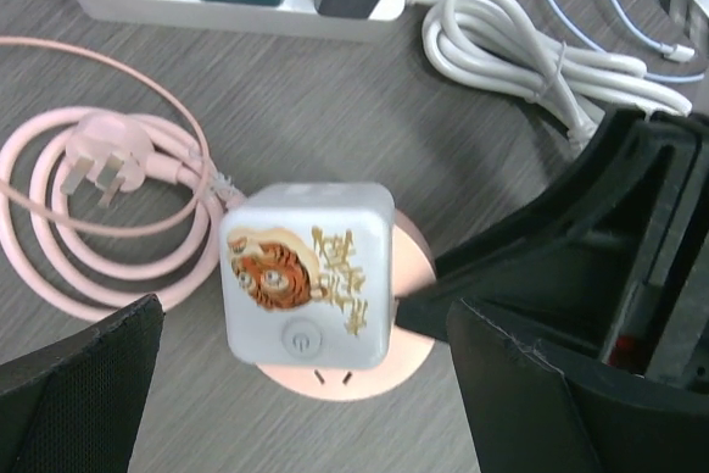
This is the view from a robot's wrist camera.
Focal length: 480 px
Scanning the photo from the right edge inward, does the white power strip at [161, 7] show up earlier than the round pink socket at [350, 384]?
No.

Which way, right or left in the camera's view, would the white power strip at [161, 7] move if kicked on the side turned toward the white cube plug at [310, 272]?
Left.

